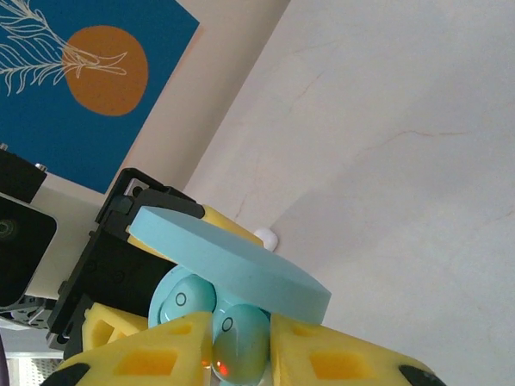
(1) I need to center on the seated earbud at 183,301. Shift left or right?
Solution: Left.
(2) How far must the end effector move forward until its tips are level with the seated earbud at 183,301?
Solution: 12 mm.
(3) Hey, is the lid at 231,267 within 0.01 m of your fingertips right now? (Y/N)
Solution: N.
